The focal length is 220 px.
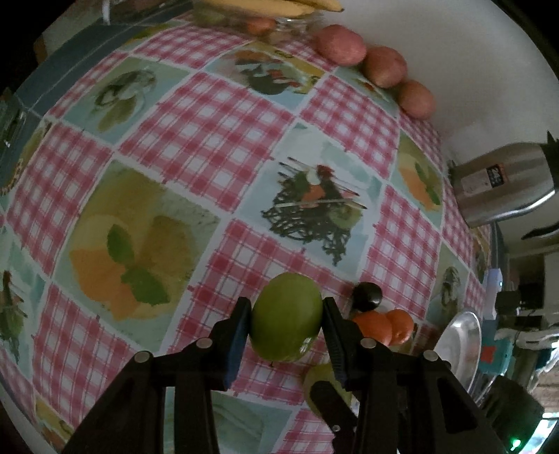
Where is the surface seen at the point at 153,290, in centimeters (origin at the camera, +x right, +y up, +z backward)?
(-9.2, -3.1, -13.1)

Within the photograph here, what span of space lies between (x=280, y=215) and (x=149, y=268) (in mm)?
108

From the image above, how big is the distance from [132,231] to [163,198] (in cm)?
3.5

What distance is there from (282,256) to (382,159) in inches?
6.69

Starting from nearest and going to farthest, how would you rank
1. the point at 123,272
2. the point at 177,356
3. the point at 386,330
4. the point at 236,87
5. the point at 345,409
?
the point at 177,356
the point at 345,409
the point at 123,272
the point at 386,330
the point at 236,87

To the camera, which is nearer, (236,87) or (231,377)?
(231,377)

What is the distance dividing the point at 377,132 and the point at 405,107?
12.5 centimetres

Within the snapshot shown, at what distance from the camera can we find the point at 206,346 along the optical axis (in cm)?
7.3

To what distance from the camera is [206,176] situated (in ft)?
0.51

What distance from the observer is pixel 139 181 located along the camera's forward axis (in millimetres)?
135

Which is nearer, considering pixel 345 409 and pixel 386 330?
pixel 345 409

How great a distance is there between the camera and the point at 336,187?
0.19m

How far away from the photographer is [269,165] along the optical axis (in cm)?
17.3

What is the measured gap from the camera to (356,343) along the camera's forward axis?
3.08 inches

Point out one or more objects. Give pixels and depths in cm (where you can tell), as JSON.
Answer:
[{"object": "steel kettle", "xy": [503, 183]}, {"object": "green apple", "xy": [287, 316], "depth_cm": 9.9}]

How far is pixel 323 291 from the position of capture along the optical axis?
0.17 m

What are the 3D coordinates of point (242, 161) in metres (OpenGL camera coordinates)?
(-0.034, 0.070, -0.166)

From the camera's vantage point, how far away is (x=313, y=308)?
0.10 m
